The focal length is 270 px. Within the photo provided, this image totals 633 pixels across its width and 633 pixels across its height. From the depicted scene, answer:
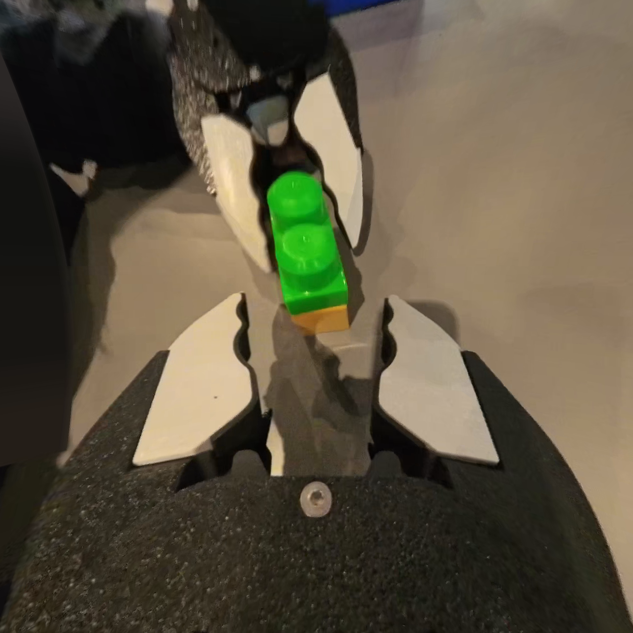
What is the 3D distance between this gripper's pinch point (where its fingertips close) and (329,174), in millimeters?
75

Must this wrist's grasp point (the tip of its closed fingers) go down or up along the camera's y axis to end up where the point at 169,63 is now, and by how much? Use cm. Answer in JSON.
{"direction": "up", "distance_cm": 12.9}

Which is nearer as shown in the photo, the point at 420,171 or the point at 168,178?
the point at 420,171

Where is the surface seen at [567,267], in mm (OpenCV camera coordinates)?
(164, -32, 174)

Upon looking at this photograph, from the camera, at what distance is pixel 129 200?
25.2cm

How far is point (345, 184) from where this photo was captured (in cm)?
15.7

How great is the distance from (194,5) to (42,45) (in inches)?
7.14

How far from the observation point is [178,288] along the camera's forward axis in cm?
20.9

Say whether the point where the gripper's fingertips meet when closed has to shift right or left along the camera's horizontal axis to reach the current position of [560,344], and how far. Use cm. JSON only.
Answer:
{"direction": "right", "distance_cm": 14.6}

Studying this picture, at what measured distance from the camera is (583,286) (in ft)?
0.551

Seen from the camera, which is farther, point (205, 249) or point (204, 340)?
point (205, 249)

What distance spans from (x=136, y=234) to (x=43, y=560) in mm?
250

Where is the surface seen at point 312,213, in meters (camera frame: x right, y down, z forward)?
(-0.002, -0.049, 0.125)

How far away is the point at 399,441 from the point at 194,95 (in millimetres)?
195

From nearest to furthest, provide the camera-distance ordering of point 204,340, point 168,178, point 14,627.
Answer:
point 14,627 < point 204,340 < point 168,178

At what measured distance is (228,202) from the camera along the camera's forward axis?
0.159 m

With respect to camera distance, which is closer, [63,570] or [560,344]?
[63,570]

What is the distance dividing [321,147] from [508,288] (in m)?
0.148

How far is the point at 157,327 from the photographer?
19.9 cm

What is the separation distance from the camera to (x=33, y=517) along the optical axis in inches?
6.41

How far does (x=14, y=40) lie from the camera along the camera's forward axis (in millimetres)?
207

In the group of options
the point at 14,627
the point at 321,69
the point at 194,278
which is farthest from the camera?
the point at 194,278

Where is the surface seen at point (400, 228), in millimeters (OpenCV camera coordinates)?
(64, -67, 201)

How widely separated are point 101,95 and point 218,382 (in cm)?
29.5

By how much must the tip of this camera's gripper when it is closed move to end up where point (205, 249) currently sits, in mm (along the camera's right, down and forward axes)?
(-91, -46, 77)

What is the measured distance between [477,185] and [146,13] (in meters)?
0.285

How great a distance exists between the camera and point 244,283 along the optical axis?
0.667 feet
